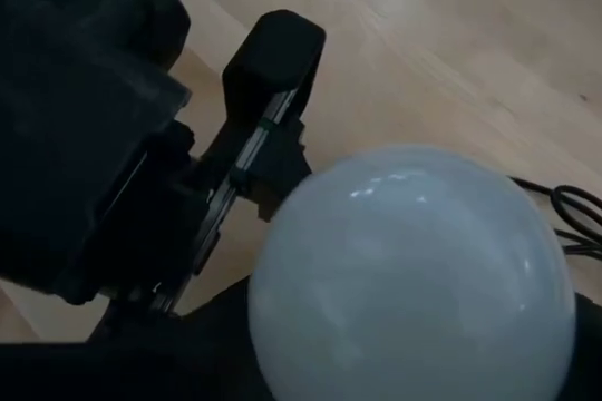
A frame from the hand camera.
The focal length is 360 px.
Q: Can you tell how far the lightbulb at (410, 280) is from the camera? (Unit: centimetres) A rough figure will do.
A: about 6cm
